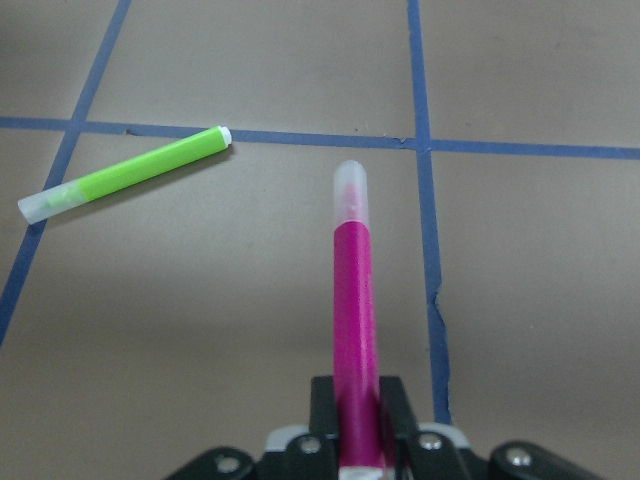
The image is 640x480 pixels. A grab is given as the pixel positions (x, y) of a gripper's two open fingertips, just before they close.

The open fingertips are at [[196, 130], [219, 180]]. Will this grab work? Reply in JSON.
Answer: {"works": false, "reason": "off_balance"}

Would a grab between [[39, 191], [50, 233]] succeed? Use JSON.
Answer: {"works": false, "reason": "off_balance"}

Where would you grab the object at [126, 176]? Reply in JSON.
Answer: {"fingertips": [[127, 150], [143, 204]]}

